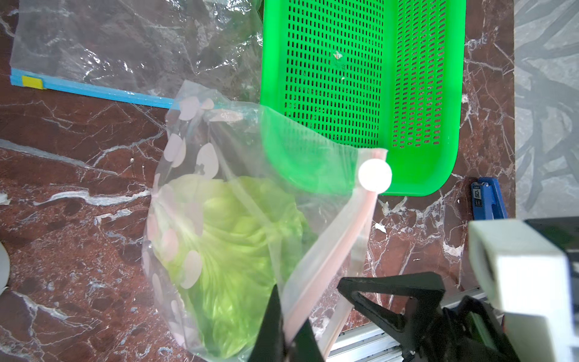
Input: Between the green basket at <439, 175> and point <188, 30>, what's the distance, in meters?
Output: Looks like 0.366 meters.
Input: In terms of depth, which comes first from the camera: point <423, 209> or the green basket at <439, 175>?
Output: The green basket at <439, 175> is closer.
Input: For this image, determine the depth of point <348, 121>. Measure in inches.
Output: Approximately 12.7 inches.
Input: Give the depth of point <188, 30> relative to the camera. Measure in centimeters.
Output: Close to 25.3 centimeters.
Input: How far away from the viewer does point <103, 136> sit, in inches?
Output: Depth: 9.0 inches.
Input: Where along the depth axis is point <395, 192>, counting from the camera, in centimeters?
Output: Depth: 24.0 centimeters.
